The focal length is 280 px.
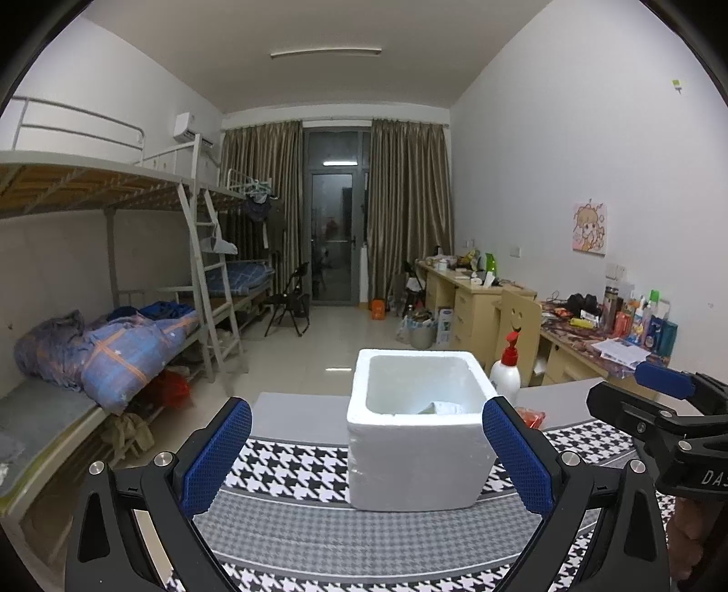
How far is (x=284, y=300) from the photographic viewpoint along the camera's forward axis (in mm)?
3126

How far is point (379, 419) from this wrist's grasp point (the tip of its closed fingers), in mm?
150

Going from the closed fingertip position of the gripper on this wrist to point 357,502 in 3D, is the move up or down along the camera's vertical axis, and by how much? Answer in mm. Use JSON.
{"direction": "down", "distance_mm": 200}

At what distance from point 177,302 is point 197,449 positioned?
212.2 centimetres

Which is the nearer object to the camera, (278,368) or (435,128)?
(278,368)

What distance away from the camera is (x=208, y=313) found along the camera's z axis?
5.249ft

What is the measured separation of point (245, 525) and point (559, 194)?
2.21 meters

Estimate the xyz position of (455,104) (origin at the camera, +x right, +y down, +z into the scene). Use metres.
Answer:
(1.276, -3.031, 2.988)

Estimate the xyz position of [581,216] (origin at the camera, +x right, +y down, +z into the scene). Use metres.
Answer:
(1.341, -0.622, 1.278)

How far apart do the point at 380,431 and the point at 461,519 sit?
19.3cm

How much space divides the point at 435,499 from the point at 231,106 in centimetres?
468.6

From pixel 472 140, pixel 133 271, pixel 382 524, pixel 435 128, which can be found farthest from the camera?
pixel 435 128

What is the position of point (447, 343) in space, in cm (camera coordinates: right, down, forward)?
(81.0, 25.7, 268.9)

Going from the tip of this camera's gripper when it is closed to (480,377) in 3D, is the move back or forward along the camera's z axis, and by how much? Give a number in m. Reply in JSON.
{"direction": "forward", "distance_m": 0.212}

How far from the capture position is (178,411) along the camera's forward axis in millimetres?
1510

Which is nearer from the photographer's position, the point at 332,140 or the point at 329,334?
the point at 329,334

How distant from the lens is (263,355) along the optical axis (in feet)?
8.13

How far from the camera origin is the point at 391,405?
42.5cm

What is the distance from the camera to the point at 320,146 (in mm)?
3496

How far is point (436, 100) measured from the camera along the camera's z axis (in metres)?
3.02

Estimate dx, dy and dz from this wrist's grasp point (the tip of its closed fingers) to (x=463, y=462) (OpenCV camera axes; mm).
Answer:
(109, 127, 138)

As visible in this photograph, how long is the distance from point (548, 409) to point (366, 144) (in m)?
4.05

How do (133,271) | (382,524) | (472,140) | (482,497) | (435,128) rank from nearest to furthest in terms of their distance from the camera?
(382,524) → (482,497) → (133,271) → (472,140) → (435,128)

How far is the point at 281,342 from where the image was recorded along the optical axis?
276.9 cm

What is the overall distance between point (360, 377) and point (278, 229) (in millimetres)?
3491

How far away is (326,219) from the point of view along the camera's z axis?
3.82 metres

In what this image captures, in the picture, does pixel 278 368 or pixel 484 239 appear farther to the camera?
pixel 484 239
